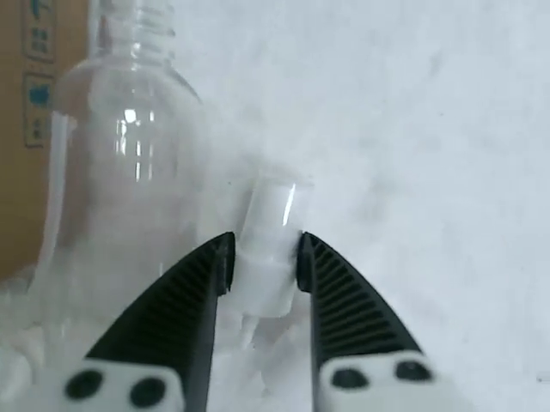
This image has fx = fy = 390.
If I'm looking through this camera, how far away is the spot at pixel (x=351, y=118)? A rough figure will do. Approximately 13 cm
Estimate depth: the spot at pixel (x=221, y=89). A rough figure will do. Approximately 13 cm
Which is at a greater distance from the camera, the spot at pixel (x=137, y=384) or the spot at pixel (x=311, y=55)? The spot at pixel (x=311, y=55)
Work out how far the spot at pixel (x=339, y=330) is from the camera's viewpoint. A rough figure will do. Approximately 9 cm
